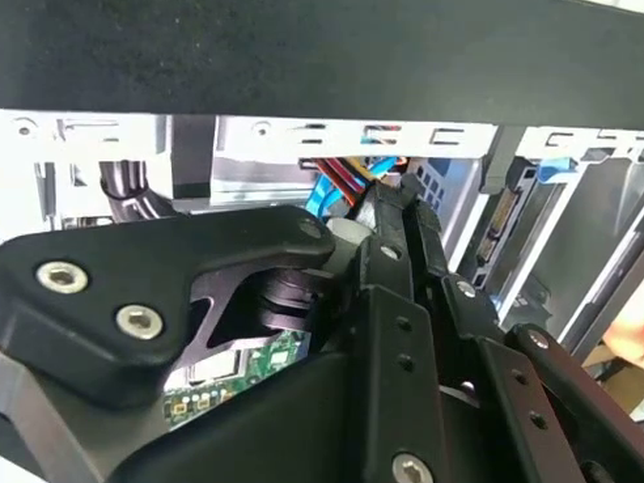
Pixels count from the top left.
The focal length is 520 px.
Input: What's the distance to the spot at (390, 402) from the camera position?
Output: around 74 mm
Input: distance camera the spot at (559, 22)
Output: around 131 mm
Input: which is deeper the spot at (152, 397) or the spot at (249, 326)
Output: the spot at (249, 326)
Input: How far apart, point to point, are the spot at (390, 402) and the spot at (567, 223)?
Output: around 243 mm
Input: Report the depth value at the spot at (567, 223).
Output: around 279 mm
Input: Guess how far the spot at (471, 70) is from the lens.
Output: around 130 mm
